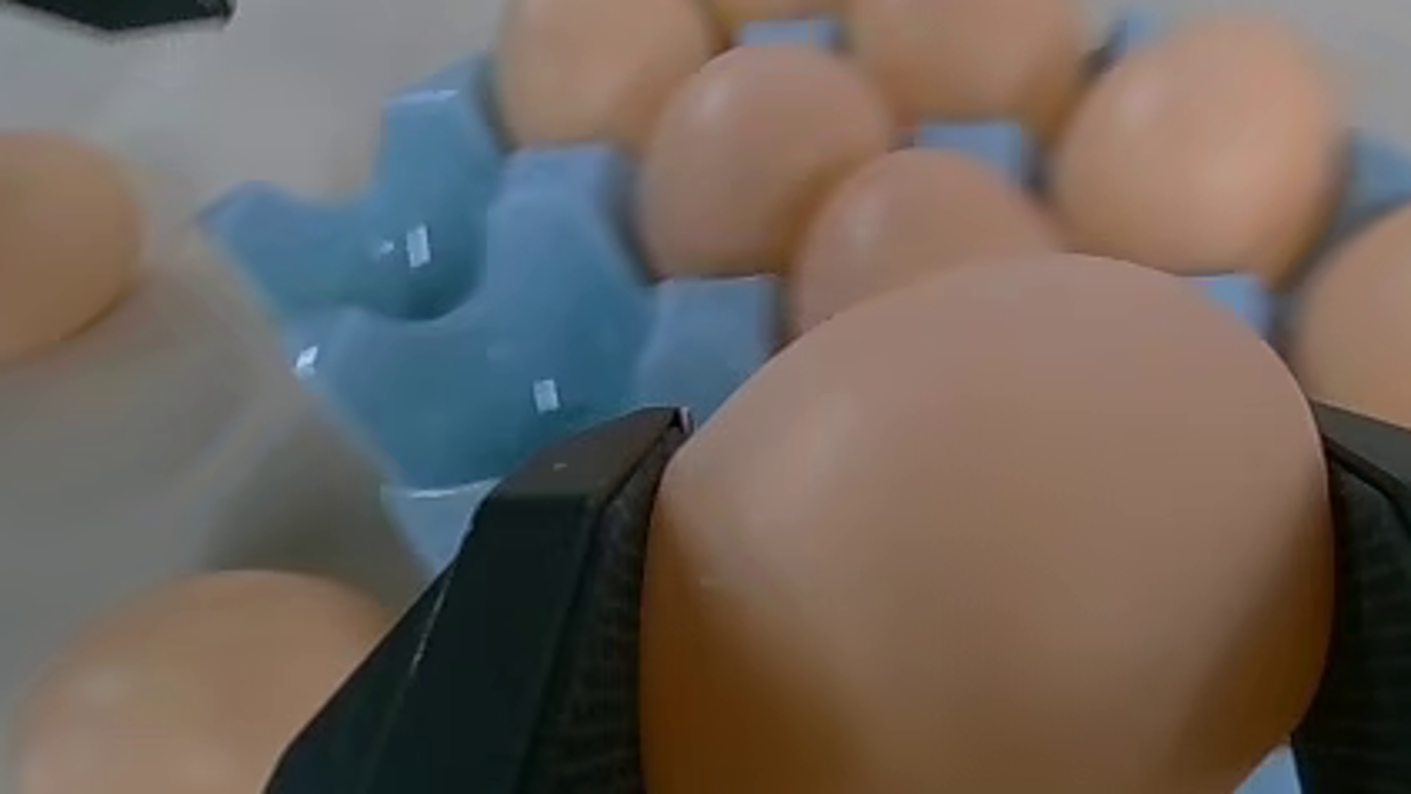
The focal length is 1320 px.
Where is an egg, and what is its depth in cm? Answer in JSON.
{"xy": [985, 605], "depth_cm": 7.7}
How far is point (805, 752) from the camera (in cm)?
7.7
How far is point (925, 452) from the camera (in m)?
0.080
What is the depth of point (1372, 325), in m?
0.179
